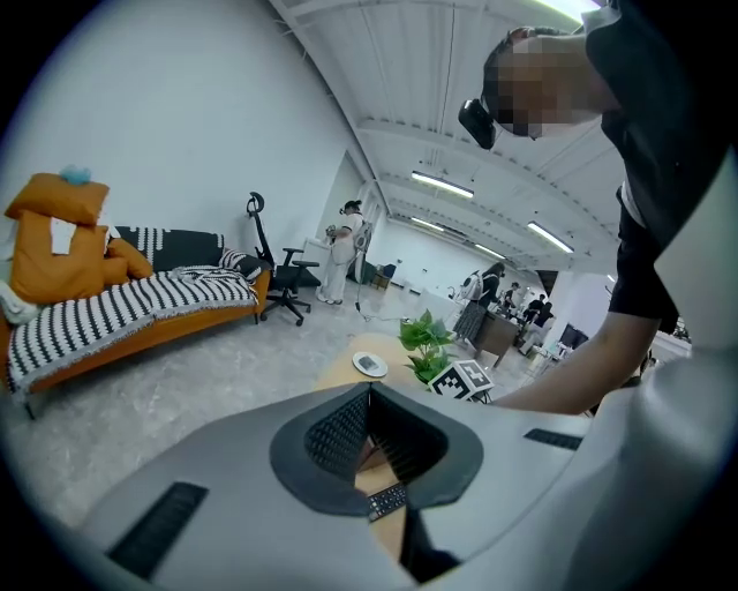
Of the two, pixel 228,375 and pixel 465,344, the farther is pixel 465,344.
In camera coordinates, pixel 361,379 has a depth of 0.6 m.
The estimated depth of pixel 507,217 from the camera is 3.1 m.
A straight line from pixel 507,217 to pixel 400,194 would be 2.8 m long.
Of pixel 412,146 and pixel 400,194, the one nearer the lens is pixel 412,146.
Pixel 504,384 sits 1.9 m from the camera.
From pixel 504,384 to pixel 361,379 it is 2.4 m.
